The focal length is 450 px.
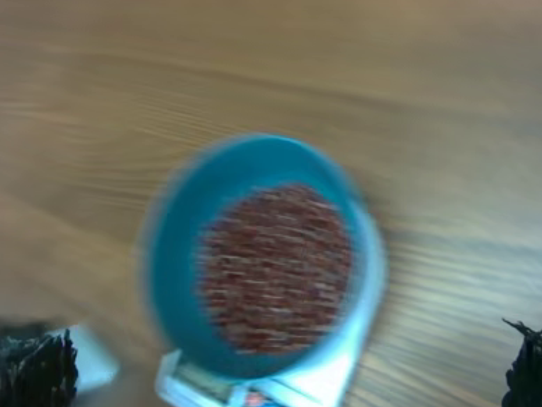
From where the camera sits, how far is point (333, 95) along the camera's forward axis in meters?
0.43

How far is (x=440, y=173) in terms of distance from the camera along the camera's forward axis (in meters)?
0.37

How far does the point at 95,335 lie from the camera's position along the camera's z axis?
467mm

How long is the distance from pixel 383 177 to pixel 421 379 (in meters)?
0.17

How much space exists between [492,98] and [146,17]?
421 millimetres

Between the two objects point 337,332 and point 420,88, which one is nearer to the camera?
point 337,332

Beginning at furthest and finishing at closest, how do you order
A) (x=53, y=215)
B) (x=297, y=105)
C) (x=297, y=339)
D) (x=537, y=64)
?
(x=53, y=215)
(x=297, y=105)
(x=537, y=64)
(x=297, y=339)

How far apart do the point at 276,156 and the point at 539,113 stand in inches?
8.50

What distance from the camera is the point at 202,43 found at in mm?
519

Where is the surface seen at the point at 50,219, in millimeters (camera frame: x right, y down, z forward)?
(-255, 18, 540)

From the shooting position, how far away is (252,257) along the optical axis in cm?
35.6

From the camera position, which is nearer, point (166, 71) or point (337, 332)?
point (337, 332)

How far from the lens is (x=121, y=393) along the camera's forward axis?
1.432 feet

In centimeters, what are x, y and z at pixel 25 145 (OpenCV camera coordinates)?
(-31.4, -7.5, 59.5)

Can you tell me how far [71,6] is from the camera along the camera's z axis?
638 millimetres

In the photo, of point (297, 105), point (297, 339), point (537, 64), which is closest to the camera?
point (297, 339)

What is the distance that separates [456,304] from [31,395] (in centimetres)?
31.8

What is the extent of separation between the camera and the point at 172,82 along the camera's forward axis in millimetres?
521

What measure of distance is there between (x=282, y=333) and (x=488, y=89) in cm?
26.3

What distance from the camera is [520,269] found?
32.7 cm

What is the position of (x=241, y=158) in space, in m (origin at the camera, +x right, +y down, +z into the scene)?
(-0.022, -0.035, 0.349)

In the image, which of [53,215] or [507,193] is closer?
[507,193]

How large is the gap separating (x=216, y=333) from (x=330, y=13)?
1.087 feet
